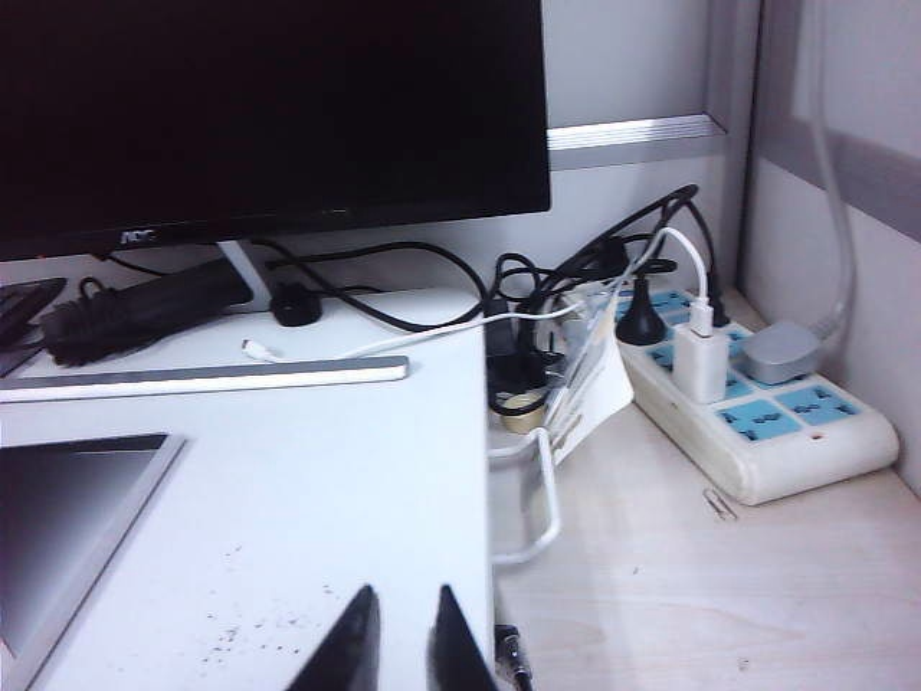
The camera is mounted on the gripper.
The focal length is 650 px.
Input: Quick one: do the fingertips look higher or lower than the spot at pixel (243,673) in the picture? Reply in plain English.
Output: The fingertips are higher in the picture.
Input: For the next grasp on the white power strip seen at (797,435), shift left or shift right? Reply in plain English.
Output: Should be right.
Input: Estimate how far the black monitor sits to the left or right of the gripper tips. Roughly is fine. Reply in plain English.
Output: 19 cm to the left or so.
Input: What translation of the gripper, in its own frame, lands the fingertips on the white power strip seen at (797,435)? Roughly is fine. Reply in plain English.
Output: Shift 19 cm to the right, 15 cm down and 22 cm forward.
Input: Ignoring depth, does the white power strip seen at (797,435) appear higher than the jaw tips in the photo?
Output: Yes.
